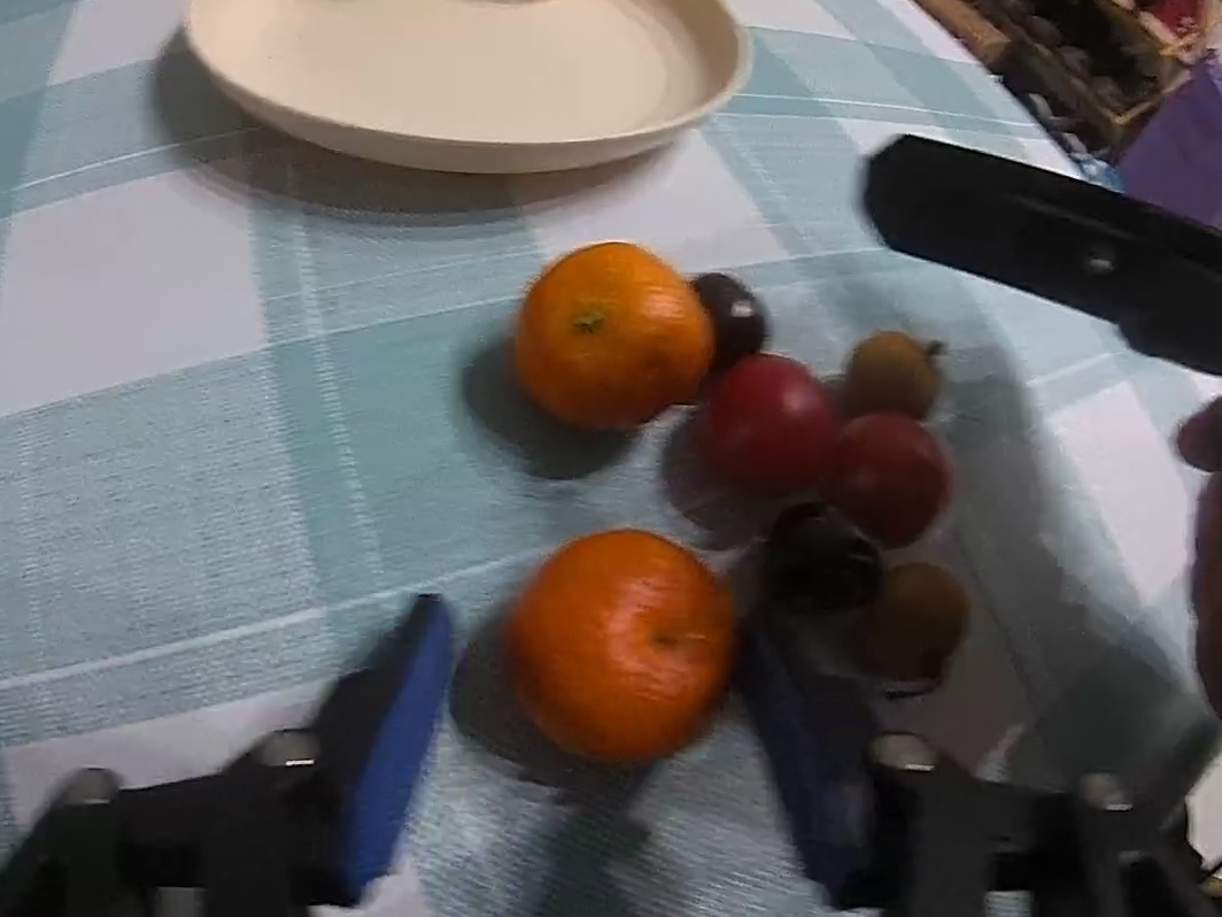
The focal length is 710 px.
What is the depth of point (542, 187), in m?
0.220
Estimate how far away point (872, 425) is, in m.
0.166
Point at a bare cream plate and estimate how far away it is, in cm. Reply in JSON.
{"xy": [451, 70], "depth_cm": 23.8}
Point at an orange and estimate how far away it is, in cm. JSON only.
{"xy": [624, 625], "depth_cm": 11.9}
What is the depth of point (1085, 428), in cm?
23.9
